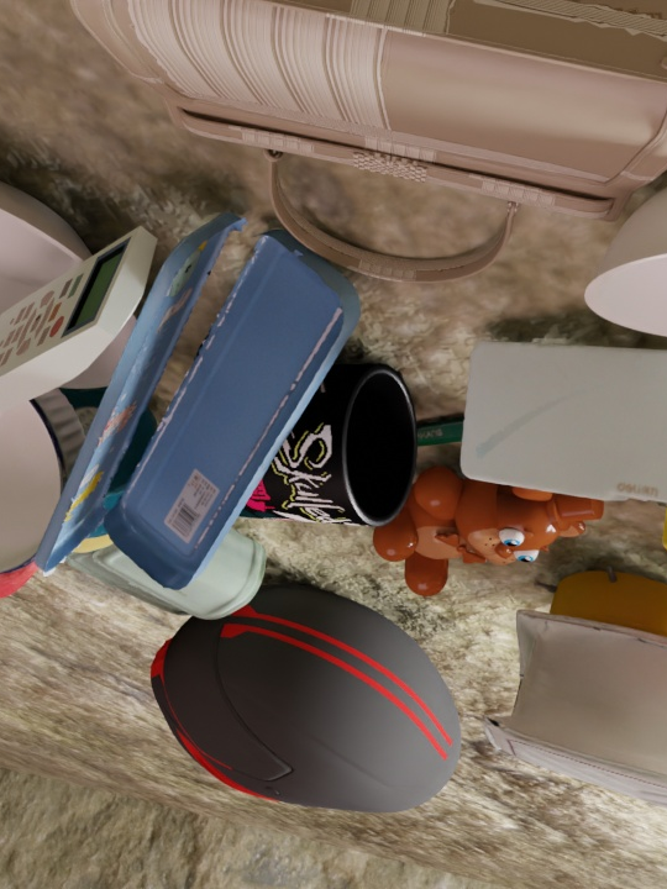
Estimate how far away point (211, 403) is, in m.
0.49
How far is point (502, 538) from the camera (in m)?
0.62
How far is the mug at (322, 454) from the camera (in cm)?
58.1
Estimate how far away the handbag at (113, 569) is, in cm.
84.9
